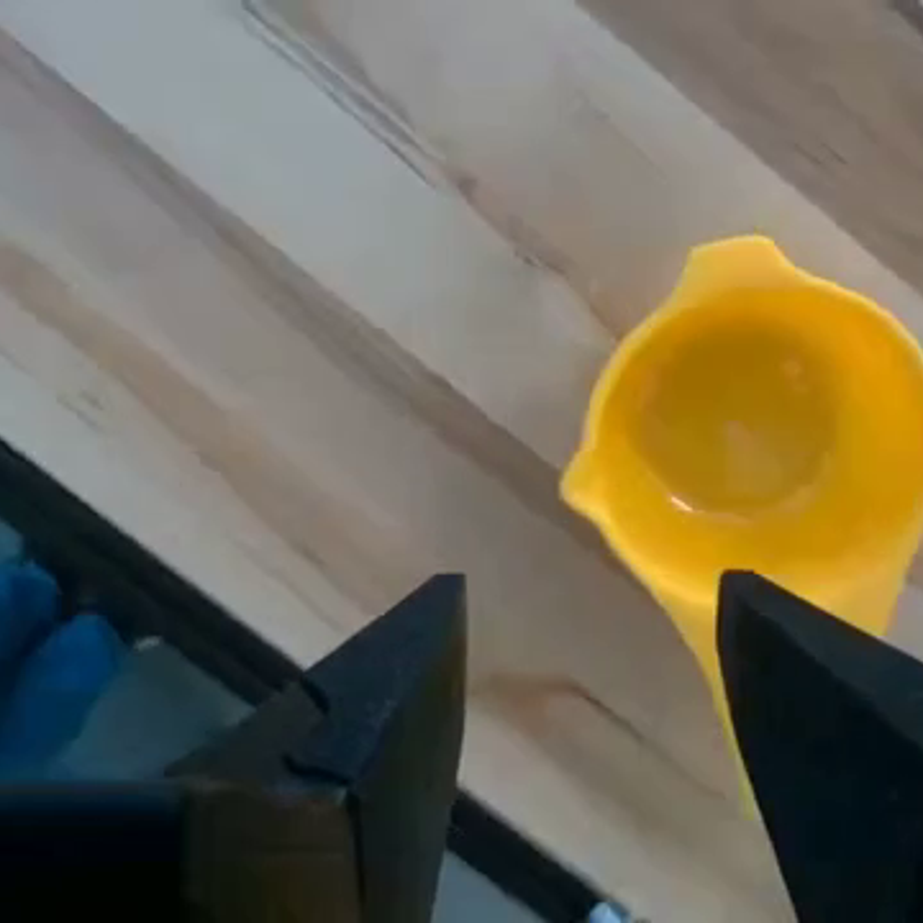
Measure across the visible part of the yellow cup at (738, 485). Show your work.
Real size ~ 7.2 cm
Edge pixels: (634, 576), (912, 336)
Apparent size = sqrt((912 - 634)**2 + (576 - 336)**2) = 367 px
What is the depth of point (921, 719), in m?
0.07
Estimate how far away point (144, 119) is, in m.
0.20
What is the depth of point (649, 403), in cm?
20.4
